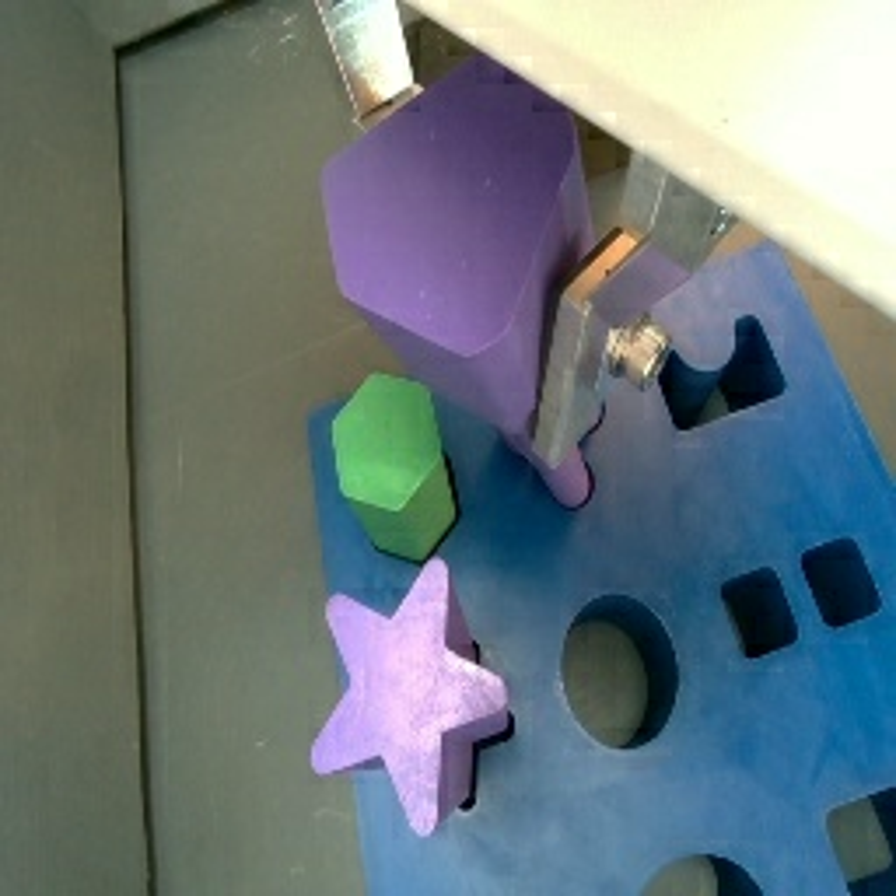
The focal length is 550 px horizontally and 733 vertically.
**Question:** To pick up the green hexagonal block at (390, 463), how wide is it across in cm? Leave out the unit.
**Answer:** 3.5

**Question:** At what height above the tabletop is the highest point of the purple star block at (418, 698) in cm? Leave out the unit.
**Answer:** 15.0

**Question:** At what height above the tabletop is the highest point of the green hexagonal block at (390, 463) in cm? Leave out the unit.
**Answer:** 10.0

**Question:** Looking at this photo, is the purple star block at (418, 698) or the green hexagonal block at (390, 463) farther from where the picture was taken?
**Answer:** green hexagonal block

